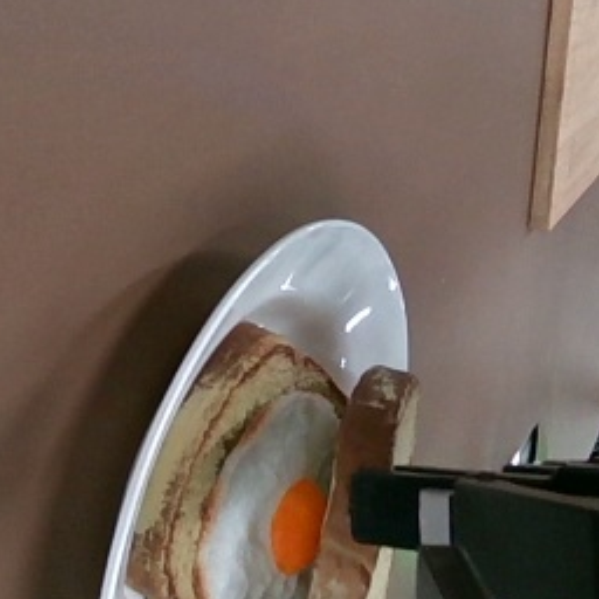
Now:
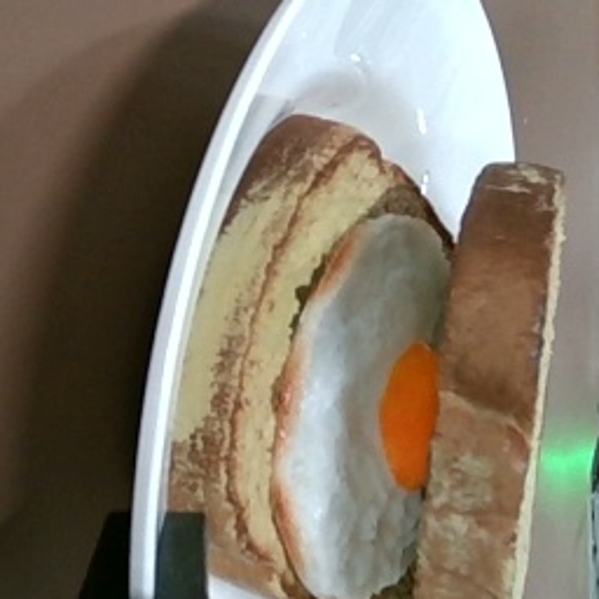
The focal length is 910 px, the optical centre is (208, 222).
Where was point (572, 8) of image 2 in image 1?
[498, 187]
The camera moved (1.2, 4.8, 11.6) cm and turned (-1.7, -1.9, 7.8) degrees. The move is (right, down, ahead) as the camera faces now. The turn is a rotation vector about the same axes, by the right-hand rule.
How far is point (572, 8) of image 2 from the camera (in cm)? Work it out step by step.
In image 1: (498, 187)
Lens distortion: small
Corrected for the turn = (498, 187) rotated by (1.7, 1.9, -7.8) degrees = (523, 118)
Disparity in y = 118 − 8 = 110 px
Pixels from centre = 118 − 222 = -104 px
Depth = (focal length × move down − pixels from centre × move ahead) ÷ disparity = (910 × 4.8 − (-104) × 11.6) ÷ 110 = (4368 − (-1206.4)) ÷ 110 = 5574.4 ÷ 110 = 50.7 cm
